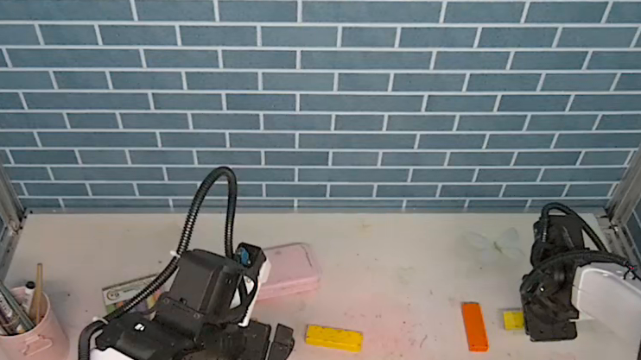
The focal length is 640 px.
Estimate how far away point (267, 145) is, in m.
1.147
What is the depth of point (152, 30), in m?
0.981
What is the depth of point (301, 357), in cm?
102.3
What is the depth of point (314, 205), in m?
1.272
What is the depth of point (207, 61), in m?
1.020
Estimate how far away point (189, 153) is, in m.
1.167
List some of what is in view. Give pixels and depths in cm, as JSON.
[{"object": "pens in cup", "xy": [8, 313], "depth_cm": 94.3}]
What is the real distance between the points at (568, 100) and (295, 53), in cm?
47.6
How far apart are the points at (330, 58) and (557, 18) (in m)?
0.350
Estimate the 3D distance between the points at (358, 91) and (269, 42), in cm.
17.3
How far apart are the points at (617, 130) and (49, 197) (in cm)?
106.8
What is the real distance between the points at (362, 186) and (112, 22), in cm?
52.4
